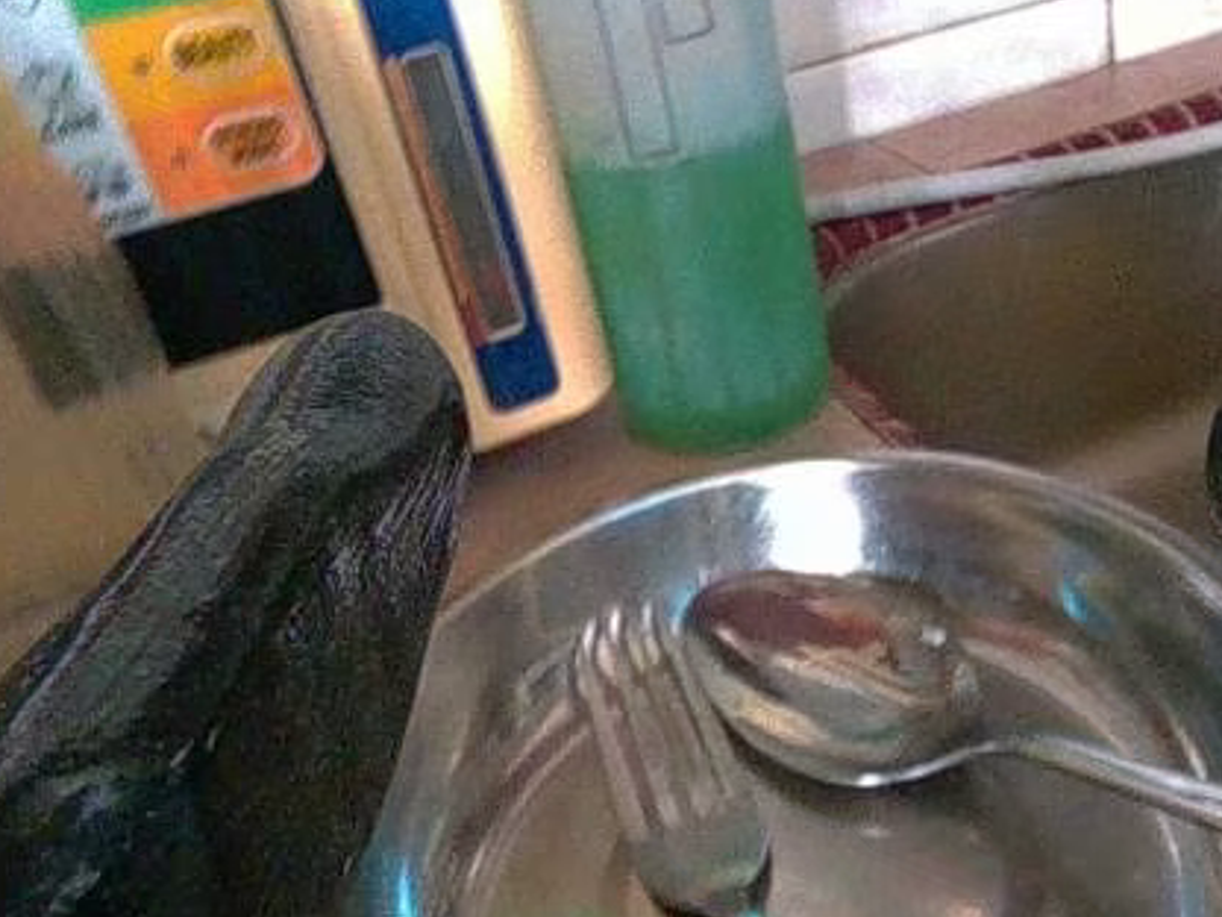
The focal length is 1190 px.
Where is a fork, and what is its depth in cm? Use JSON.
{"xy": [677, 777], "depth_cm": 22.1}
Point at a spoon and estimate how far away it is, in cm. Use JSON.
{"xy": [838, 674], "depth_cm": 23.1}
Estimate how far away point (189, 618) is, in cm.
6.4
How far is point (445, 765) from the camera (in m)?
0.217
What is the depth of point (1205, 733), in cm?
19.9
